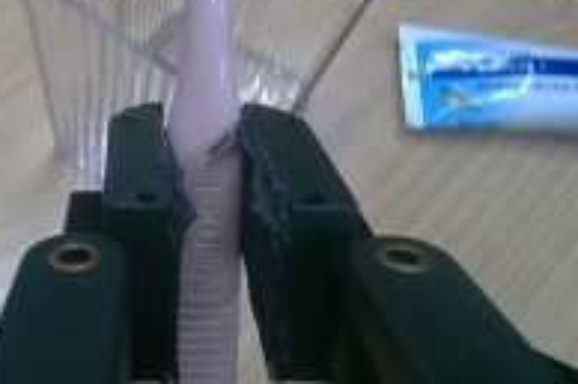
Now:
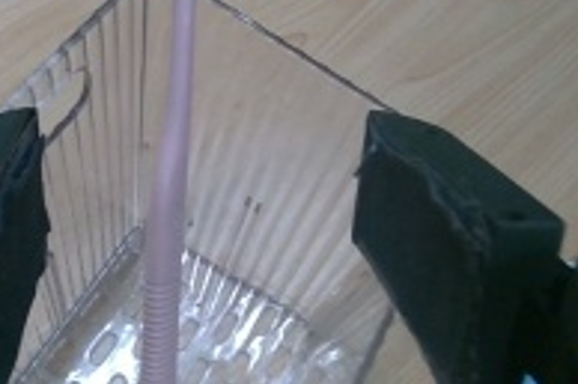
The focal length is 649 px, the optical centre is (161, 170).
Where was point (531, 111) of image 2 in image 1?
out of view
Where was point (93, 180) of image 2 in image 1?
out of view
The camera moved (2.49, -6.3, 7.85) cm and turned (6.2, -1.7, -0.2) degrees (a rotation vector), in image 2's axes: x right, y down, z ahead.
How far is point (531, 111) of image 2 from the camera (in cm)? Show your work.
In image 1: out of view, so can't triangulate
Depth ≈ 29.1 cm
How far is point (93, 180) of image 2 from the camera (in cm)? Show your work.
In image 1: out of view, so can't triangulate
Depth ≈ 18.6 cm
